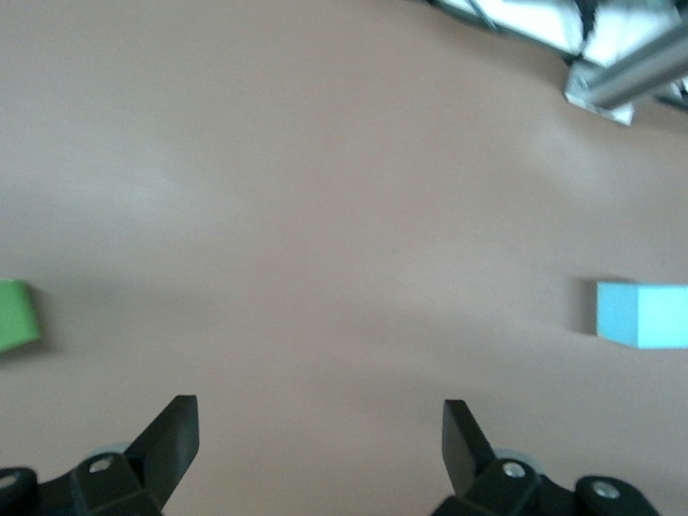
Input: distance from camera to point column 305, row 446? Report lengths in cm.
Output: 43.3 cm.
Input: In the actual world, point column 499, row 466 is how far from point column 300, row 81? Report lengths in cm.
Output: 40.8 cm.
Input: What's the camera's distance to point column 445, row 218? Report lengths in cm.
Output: 44.7 cm.
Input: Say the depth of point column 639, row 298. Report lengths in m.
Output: 0.413 m.
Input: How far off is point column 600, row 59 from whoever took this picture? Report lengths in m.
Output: 0.453 m.
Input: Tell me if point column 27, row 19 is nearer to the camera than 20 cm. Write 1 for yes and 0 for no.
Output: 0
